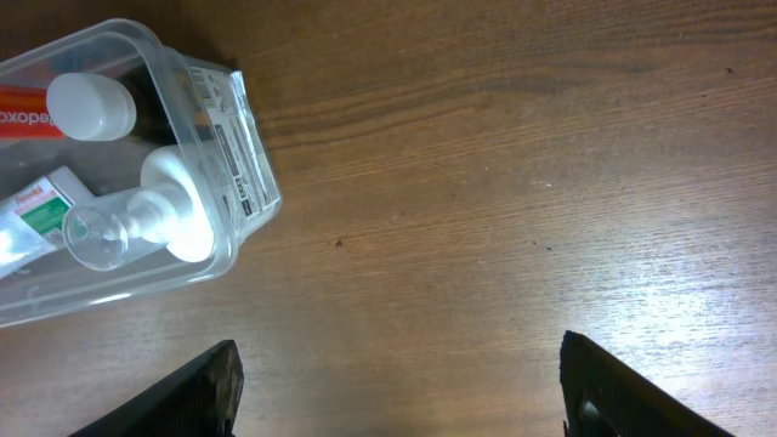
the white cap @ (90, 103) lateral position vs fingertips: 13.4 cm to the left
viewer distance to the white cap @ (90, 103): 17.6 cm
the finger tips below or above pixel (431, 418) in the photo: above
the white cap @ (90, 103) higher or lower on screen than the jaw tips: higher
